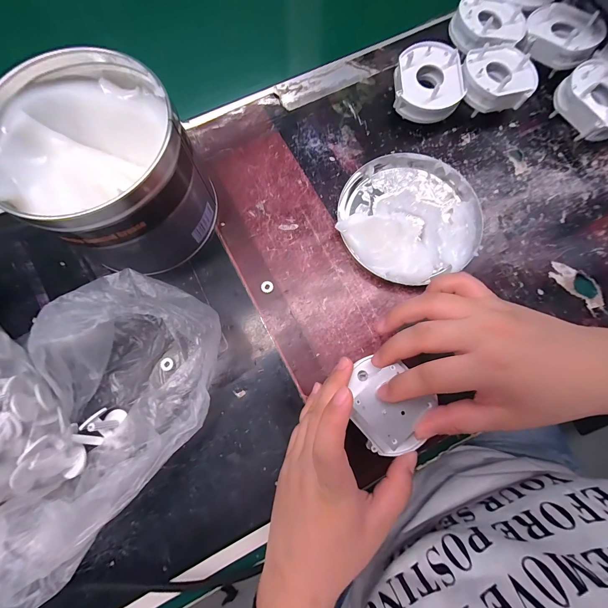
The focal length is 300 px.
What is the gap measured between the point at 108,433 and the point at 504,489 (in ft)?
1.066

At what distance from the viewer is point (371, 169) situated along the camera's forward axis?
0.955ft

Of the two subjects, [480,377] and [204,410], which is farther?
[204,410]

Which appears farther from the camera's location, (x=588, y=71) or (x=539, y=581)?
(x=588, y=71)

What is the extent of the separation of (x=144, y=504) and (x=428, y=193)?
36.1 cm

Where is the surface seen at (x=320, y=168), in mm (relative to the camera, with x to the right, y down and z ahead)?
(16, -134, 299)

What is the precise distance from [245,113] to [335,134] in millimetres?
97

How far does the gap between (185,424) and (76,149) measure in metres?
0.223

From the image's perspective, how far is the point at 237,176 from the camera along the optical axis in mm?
296

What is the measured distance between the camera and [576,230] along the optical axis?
0.282 metres

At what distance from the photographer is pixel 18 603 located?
17.7 cm

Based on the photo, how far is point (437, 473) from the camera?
338 millimetres

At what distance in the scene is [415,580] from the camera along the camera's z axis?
0.688 feet

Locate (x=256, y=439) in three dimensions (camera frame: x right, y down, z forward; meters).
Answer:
(-0.039, 0.109, 0.242)

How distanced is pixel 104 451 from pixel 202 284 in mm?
149

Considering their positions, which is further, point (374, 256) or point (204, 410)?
point (374, 256)

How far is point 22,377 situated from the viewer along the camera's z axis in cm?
20.7

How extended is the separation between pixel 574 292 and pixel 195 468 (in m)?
0.358

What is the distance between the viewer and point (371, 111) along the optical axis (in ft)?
1.034

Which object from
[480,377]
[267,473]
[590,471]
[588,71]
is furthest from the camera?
[590,471]

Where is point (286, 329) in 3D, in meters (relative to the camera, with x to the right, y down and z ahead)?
(-0.015, 0.022, 0.260)

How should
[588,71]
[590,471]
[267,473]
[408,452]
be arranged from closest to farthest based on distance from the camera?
[408,452]
[267,473]
[588,71]
[590,471]

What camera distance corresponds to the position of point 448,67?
28.6 centimetres
